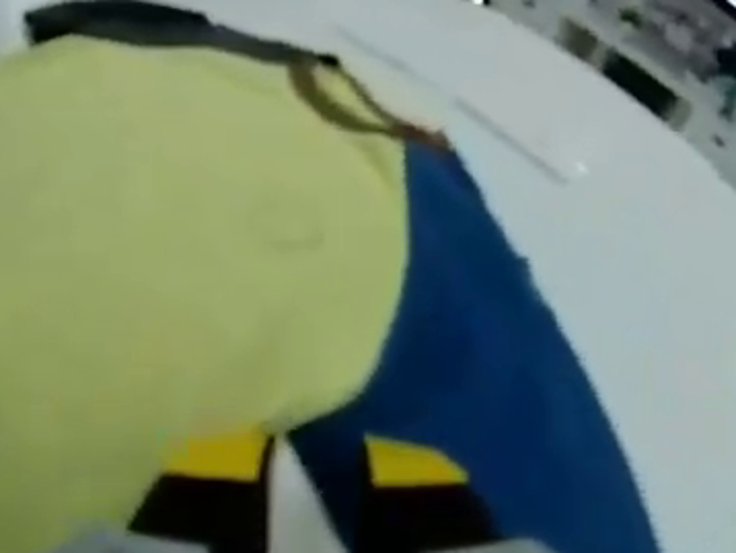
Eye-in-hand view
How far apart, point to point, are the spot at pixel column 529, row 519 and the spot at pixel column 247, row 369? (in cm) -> 11.8
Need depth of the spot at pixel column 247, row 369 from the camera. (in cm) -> 13.9
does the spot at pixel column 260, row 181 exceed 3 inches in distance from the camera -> yep
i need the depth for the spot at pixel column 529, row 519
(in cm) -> 13.5
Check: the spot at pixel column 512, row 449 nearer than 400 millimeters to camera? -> yep
